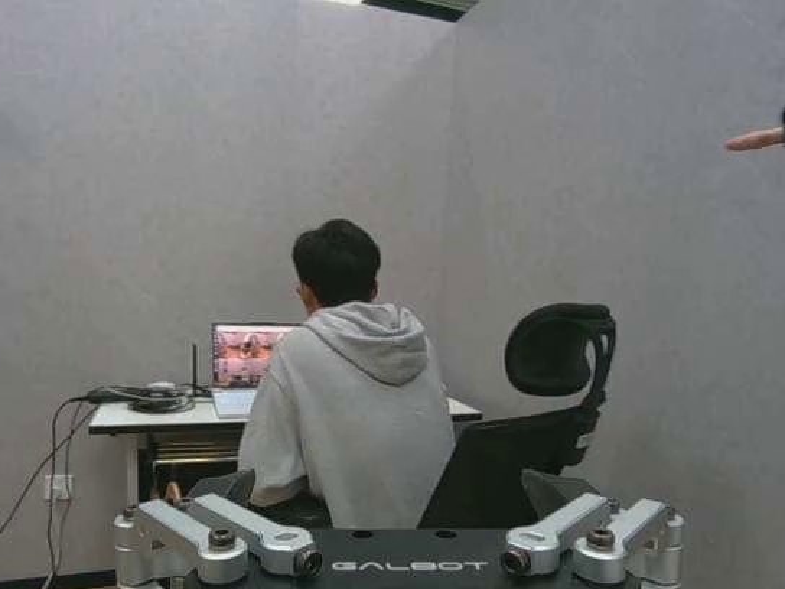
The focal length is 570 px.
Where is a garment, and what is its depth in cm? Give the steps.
Position in the image: (351, 426)
Endpoints: (329, 511), (384, 304)
Span in the image = sqrt((384 - 329)^2 + (511 - 304)^2) = 214 px
Actual span: about 42.2 cm
Depth = focal length * actual span / span in the image = 570 * 42.2 / 214 = 112.4 cm
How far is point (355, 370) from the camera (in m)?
1.11
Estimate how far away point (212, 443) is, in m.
1.67
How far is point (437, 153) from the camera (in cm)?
226.1
